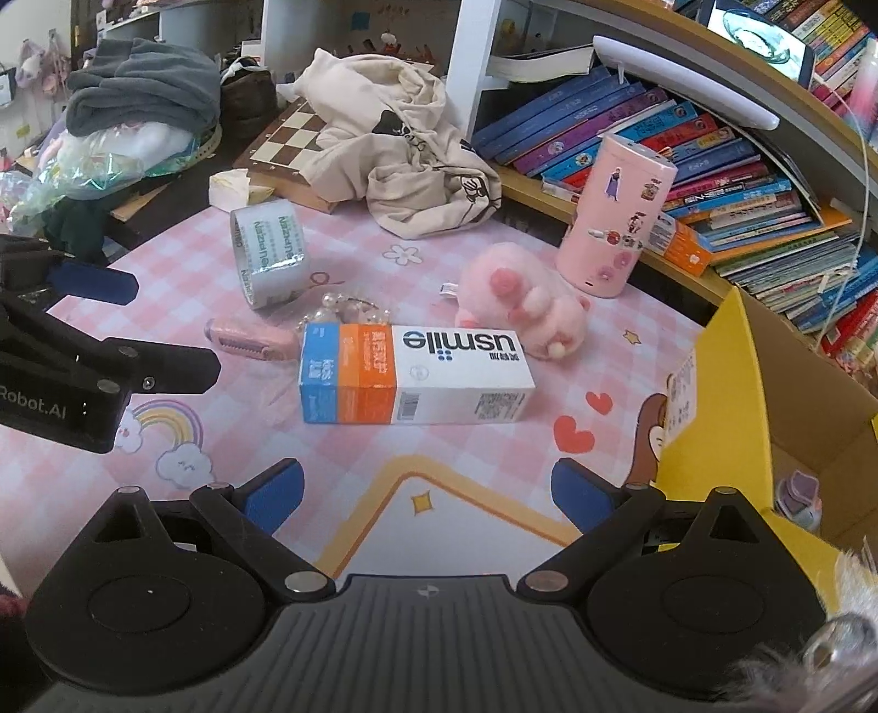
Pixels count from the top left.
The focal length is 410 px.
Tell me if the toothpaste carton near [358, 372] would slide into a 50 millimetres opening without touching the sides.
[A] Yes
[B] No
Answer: [B]
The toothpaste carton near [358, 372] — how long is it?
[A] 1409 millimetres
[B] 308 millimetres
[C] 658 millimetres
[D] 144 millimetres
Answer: [D]
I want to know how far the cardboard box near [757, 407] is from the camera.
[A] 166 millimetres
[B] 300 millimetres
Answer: [A]
